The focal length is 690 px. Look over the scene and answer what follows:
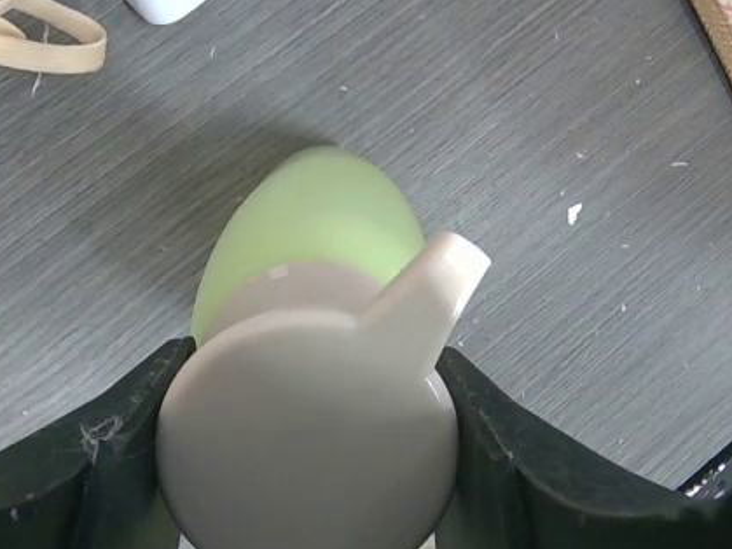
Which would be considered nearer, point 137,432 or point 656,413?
point 137,432

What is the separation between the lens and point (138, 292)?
0.871ft

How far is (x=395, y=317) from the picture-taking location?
102mm

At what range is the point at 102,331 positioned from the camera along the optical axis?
10.38 inches

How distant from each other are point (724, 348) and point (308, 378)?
36.4 cm

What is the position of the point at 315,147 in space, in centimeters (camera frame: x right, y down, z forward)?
(-2.1, -5.1, 27.4)

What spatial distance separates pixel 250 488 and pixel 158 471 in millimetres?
16

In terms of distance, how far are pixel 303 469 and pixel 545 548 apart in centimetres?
4.2

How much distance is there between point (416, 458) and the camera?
0.350 feet

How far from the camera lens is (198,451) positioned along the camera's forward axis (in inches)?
4.05

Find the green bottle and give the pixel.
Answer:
[308, 224]

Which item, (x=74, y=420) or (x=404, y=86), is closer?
(x=74, y=420)

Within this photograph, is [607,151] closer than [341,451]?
No

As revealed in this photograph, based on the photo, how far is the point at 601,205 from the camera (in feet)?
1.120

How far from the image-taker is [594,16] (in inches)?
12.36

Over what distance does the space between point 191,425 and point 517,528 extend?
0.162 feet

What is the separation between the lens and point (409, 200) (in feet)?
0.987

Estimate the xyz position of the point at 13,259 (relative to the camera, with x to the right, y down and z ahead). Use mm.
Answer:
(-131, -6, 245)
